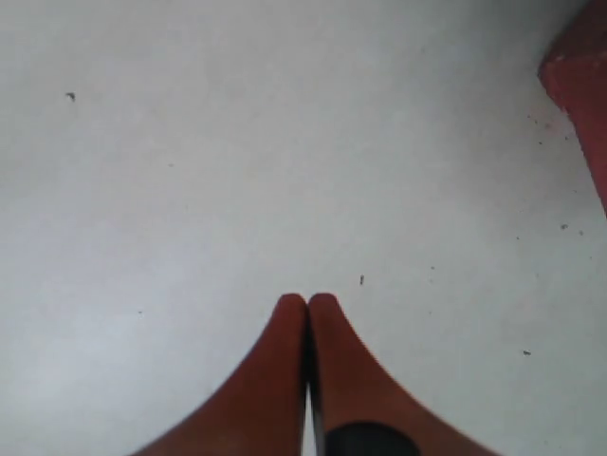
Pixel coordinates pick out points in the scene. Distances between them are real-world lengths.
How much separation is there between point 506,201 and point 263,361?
0.720 feet

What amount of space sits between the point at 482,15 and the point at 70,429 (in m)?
0.327

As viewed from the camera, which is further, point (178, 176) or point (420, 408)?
point (178, 176)

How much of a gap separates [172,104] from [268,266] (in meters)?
0.102

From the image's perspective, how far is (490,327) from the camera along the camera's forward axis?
0.910 feet

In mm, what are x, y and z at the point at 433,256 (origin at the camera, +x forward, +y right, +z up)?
(269, 75, -28)

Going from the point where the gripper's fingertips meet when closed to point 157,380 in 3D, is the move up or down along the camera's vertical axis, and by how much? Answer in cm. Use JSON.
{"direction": "down", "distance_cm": 6.9}

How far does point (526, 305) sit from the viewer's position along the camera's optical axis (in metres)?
0.276

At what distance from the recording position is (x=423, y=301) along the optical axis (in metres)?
0.273

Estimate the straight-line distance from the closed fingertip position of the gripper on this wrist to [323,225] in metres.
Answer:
0.143

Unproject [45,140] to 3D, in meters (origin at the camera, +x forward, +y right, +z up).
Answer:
(0.245, -0.133, 0.035)

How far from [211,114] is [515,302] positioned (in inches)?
8.02

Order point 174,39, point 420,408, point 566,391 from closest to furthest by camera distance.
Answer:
1. point 420,408
2. point 174,39
3. point 566,391

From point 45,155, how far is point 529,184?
0.859ft

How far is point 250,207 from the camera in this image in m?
0.257

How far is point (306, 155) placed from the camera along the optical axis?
0.831ft

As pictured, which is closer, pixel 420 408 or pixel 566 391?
pixel 420 408

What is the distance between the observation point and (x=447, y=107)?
0.831 feet

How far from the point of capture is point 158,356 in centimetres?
27.1

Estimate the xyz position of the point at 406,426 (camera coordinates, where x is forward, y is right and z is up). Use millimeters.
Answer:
(64, 14, -30)

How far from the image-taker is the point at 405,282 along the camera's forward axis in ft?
0.887

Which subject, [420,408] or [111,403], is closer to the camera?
[420,408]

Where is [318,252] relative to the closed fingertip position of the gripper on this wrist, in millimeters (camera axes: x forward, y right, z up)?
(144, 7, 6)

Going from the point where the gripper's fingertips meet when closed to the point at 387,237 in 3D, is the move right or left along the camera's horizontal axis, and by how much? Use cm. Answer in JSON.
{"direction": "right", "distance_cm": 4.7}

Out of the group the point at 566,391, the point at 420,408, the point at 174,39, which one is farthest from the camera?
the point at 566,391

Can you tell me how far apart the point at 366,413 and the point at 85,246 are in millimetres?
229

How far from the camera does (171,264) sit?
10.29 inches
